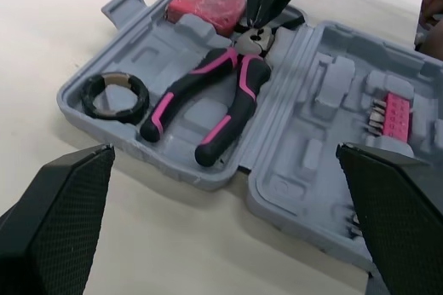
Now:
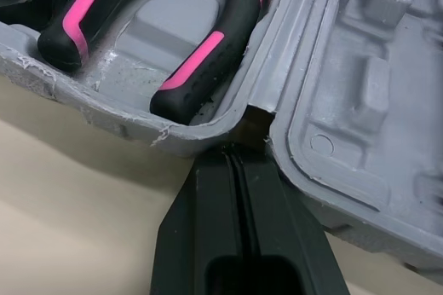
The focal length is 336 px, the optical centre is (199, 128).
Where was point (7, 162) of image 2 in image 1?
[123, 190]
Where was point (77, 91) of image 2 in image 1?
[158, 156]
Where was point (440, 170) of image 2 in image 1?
[347, 202]
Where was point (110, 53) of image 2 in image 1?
[170, 136]
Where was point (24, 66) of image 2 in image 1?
[135, 145]
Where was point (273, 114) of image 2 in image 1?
[250, 170]
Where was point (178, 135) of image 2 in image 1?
[205, 179]
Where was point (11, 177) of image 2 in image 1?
[125, 198]
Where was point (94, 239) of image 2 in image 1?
[165, 227]
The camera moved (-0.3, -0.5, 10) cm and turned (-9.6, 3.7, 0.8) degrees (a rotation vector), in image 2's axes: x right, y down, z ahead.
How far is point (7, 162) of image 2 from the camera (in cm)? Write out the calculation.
Same point in image 1: (123, 190)
Lens distortion: small
Corrected for the turn = (123, 190) rotated by (9.6, -3.7, -0.8) degrees = (102, 135)
Disparity in x = 102 - 7 = 95 px
Pixels from centre = 102 - 199 = -97 px
Depth = (focal length * move right - pixels from centre * move ahead) / disparity = (336 * (-0.3) - (-97) * 10) / 95 = (-100.8 - (-970)) / 95 = 869.2 / 95 = 9.1 cm
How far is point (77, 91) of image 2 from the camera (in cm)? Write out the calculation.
Same point in image 1: (158, 156)
Lens distortion: small
Corrected for the turn = (158, 156) rotated by (9.6, -3.7, -0.8) degrees = (136, 100)
Disparity in x = 136 - 77 = 59 px
Pixels from centre = 136 - 199 = -63 px
Depth = (focal length * move right - pixels from centre * move ahead) / disparity = (336 * (-0.3) - (-63) * 10) / 59 = (-100.8 - (-630)) / 59 = 529.2 / 59 = 9.0 cm
